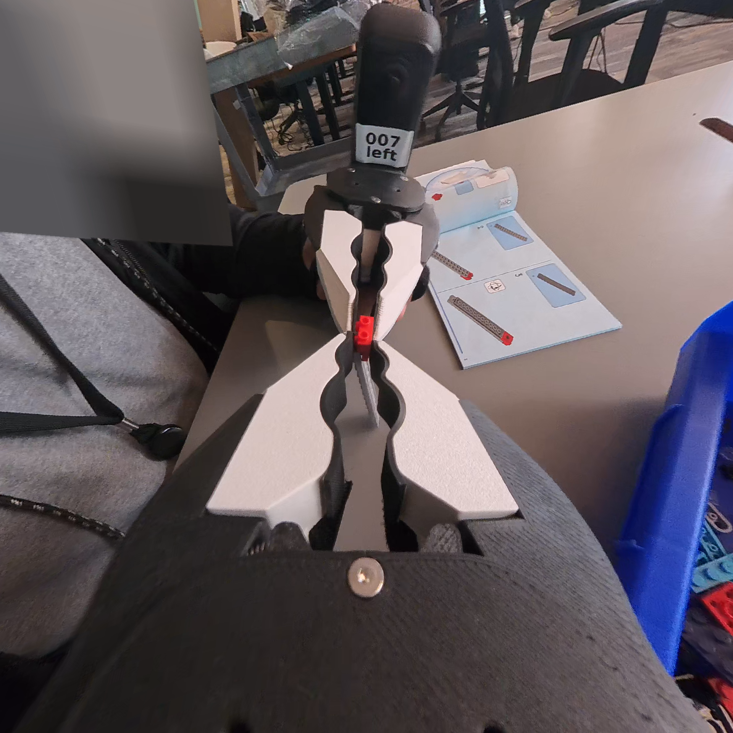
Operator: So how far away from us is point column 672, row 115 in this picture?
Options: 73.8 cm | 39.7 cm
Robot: 39.7 cm
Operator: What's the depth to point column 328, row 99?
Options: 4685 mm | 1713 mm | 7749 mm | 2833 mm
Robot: 2833 mm
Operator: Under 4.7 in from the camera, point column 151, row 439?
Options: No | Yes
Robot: No
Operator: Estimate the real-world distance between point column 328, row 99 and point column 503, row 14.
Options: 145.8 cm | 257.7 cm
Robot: 257.7 cm
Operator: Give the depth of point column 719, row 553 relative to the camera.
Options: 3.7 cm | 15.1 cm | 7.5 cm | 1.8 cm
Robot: 15.1 cm
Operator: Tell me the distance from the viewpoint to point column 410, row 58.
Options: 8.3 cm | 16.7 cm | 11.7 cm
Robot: 16.7 cm
